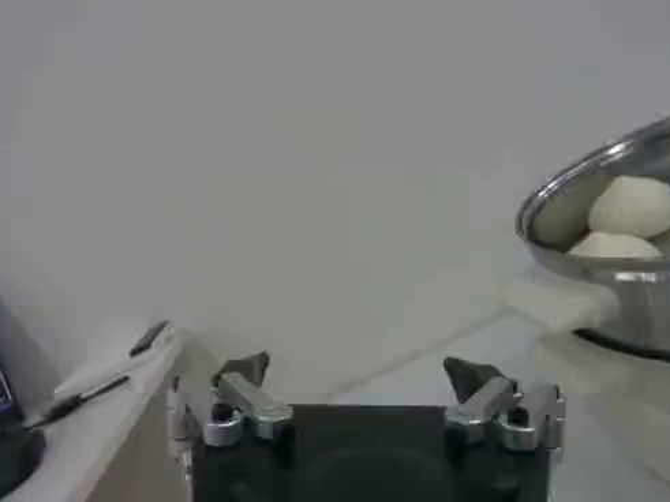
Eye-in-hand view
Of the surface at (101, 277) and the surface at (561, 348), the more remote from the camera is the surface at (101, 277).
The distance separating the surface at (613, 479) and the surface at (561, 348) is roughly 0.140 meters.
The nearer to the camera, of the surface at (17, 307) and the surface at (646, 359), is the surface at (646, 359).
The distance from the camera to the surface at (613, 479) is 0.388 meters.
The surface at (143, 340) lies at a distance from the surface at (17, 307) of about 0.228 meters.
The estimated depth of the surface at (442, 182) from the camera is 0.642 meters.
